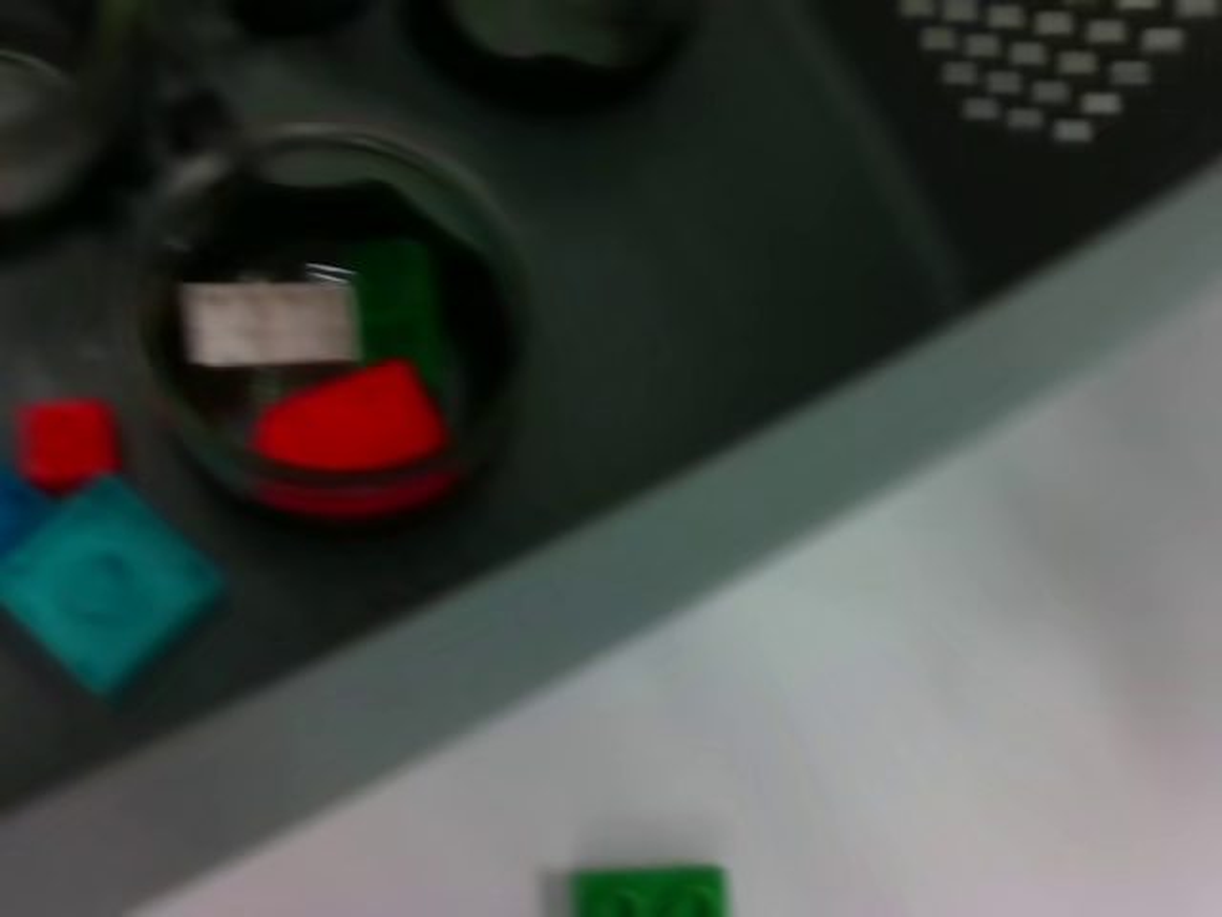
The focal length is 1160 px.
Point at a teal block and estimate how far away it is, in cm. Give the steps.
Position in the image: (107, 583)
Endpoints: (43, 522), (170, 649)
Span in the image = √((170 - 43)² + (649 - 522)²) = 180 px
Real span ≈ 3.5 cm
Depth = focal length · real span / span in the image = 1160 · 3.5 / 180 = 22.6 cm
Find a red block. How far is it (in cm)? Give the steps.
Position in the image: (67, 442)
Endpoints: (62, 400), (73, 489)
Span in the image = √((73 - 62)² + (489 - 400)²) = 90 px
Real span ≈ 1.9 cm
Depth = focal length · real span / span in the image = 1160 · 1.9 / 90 = 24.5 cm
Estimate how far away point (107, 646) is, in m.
0.23
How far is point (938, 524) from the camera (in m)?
0.28
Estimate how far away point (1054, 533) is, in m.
0.28
